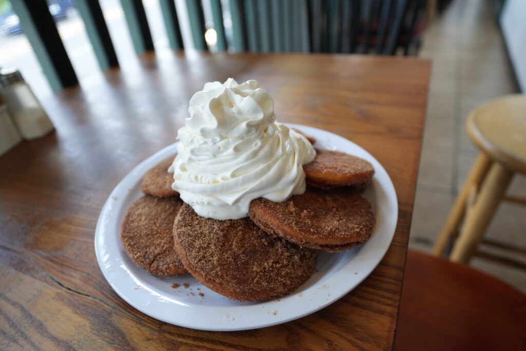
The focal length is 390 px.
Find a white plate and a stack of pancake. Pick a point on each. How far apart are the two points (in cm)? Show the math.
White plate: at (219, 305), depth ≈ 29.9 cm
Stack of pancake: at (251, 238), depth ≈ 32.0 cm
Offset in the image plane ≈ 5.4 cm
Depth offset = 32.0 − 29.9 = 2.1 cm
Straight-line distance = √(offset in the image plane² + depth offset²) = √(5.4² + 2.1²) = 5.8 cm
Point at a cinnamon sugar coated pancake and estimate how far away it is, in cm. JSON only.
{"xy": [240, 257], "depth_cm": 30.7}
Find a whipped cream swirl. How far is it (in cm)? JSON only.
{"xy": [237, 152], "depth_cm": 34.6}
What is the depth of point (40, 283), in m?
0.356
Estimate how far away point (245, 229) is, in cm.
32.6
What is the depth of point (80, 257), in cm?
37.4
